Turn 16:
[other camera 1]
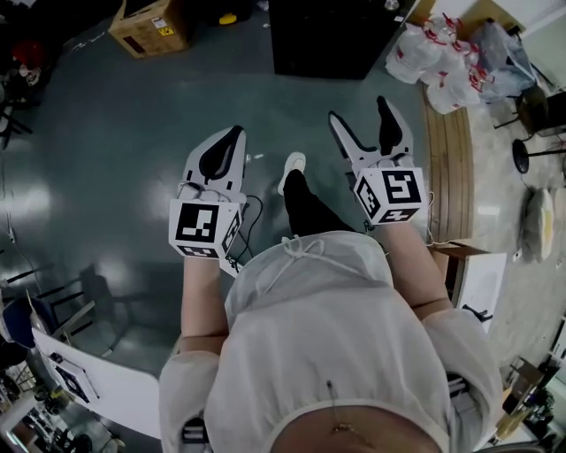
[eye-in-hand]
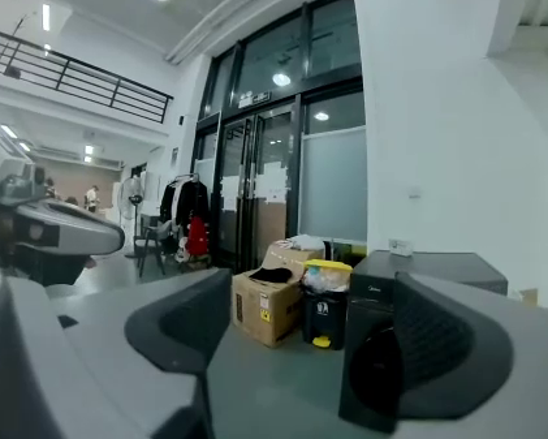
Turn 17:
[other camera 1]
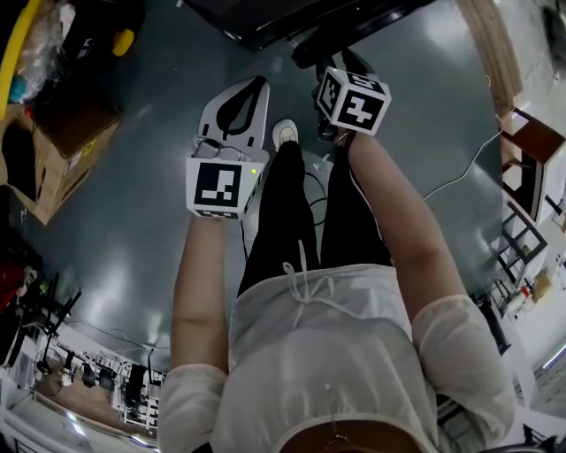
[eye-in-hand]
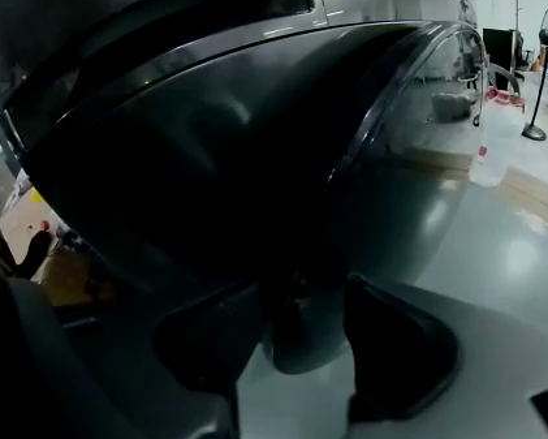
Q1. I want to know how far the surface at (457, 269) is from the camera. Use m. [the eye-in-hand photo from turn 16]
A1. 0.61 meters.

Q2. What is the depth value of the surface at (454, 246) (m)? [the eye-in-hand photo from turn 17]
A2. 0.58 meters.

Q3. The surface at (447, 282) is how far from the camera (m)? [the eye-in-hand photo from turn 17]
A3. 0.52 meters.

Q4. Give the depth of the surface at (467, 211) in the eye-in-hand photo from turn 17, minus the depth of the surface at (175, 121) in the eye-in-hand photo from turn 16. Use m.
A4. -4.06 meters.

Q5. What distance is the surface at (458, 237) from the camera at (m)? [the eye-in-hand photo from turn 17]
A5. 0.59 meters.

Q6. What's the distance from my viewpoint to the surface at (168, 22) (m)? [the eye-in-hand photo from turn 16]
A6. 3.42 meters.

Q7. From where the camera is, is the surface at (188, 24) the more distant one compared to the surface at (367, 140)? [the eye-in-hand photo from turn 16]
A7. Yep.

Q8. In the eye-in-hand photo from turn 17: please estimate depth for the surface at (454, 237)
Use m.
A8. 0.60 meters.

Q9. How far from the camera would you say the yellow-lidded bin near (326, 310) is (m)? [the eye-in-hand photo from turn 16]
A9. 1.40 meters.

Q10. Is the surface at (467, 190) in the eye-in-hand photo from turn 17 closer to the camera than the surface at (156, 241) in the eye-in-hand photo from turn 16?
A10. Yep.

